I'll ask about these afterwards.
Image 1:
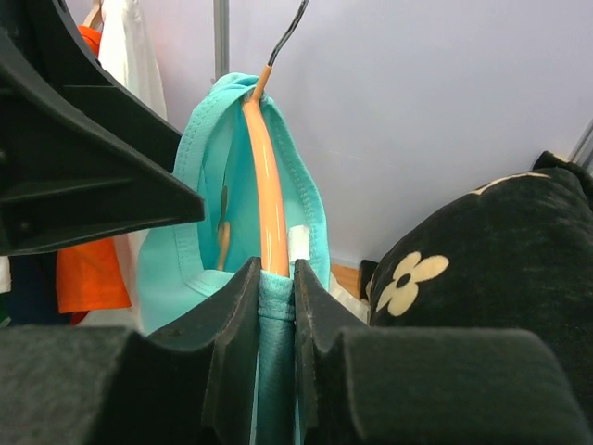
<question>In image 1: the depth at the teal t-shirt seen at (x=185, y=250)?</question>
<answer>About 7.8 inches.</answer>
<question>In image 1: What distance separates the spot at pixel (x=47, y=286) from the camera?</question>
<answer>About 13.9 inches.</answer>
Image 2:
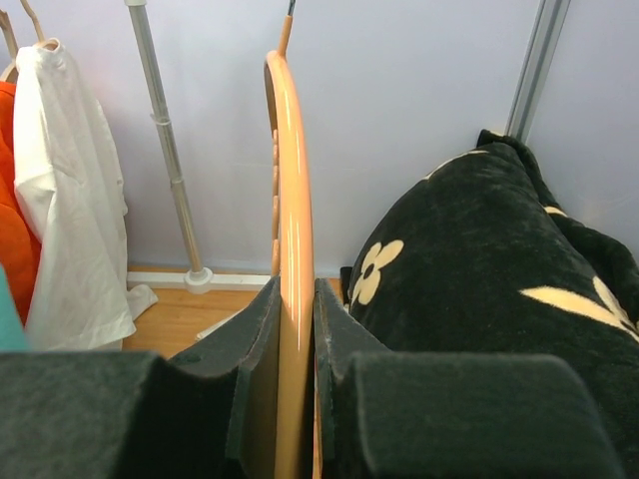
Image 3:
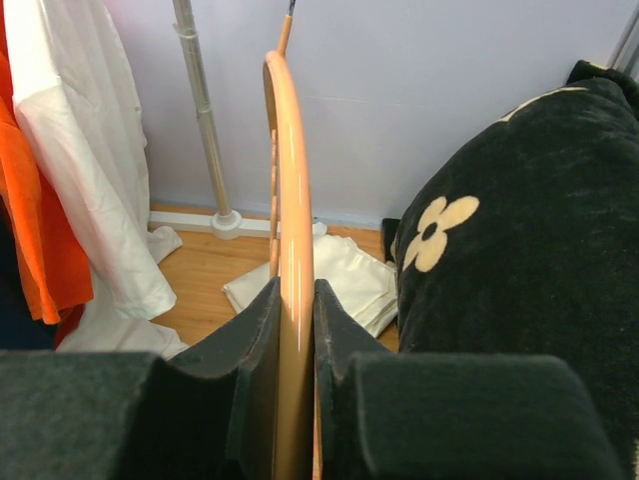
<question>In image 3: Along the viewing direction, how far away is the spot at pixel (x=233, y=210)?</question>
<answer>About 31.1 inches.</answer>
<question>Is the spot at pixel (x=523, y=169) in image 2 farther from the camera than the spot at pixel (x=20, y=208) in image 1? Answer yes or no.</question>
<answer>Yes.</answer>
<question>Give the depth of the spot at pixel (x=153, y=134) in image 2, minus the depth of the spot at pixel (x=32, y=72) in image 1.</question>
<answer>24.5 inches.</answer>
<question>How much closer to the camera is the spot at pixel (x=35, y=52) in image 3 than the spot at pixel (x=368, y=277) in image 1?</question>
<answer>18.9 inches.</answer>
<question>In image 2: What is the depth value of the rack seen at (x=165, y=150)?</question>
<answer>About 23.7 inches.</answer>
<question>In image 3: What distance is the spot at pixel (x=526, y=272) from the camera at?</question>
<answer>About 11.5 inches.</answer>
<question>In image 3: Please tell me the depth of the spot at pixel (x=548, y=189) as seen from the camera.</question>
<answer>About 13.5 inches.</answer>
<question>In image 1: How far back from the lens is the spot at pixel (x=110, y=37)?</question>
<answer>About 13.0 inches.</answer>
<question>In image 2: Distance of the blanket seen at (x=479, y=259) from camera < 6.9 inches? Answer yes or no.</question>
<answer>No.</answer>
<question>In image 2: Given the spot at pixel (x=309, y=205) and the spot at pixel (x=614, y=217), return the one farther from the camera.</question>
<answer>The spot at pixel (x=614, y=217).</answer>
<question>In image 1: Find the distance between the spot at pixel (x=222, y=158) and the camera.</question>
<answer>About 8.6 inches.</answer>
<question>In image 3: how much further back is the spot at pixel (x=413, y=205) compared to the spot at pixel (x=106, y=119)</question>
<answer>About 6.3 inches.</answer>
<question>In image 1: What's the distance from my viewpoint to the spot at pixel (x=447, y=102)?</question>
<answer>About 23.7 inches.</answer>
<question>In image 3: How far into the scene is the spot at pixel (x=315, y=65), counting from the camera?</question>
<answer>About 24.1 inches.</answer>
